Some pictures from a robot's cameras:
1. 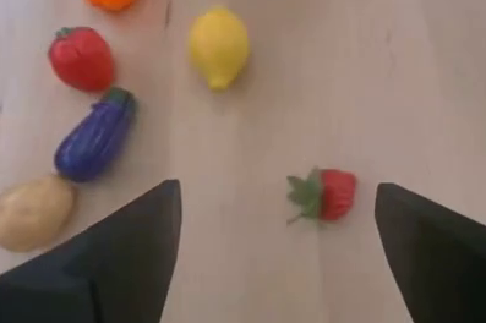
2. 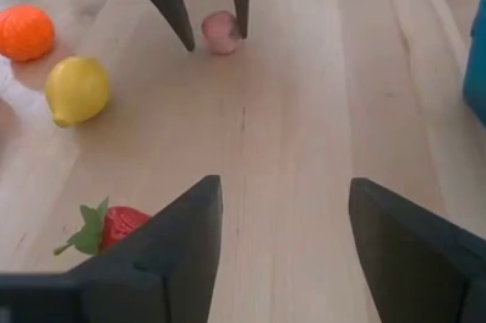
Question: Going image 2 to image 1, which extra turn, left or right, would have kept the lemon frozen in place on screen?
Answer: right

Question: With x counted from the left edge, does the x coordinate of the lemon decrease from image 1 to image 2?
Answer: yes

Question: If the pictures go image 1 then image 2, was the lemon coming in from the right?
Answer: yes

